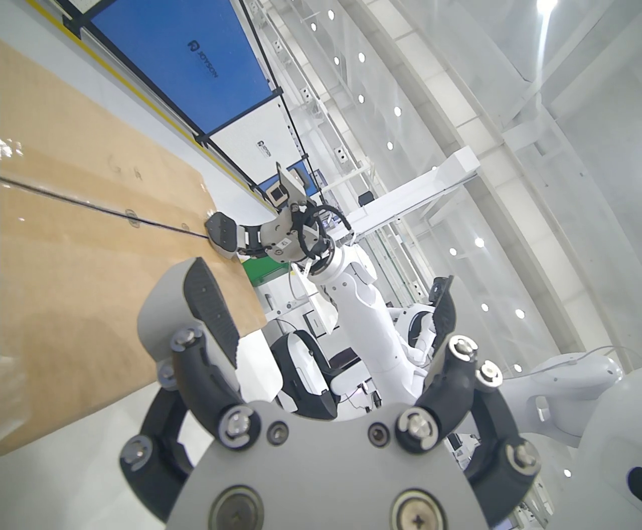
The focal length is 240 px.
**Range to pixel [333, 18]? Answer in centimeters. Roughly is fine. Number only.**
593

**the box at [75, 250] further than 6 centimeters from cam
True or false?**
True.

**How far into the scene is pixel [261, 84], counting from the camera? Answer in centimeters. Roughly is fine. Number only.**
247

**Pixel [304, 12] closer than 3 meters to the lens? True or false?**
False.

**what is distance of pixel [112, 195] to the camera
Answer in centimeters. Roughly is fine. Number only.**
17

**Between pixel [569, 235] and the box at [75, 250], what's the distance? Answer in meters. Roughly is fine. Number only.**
6.46

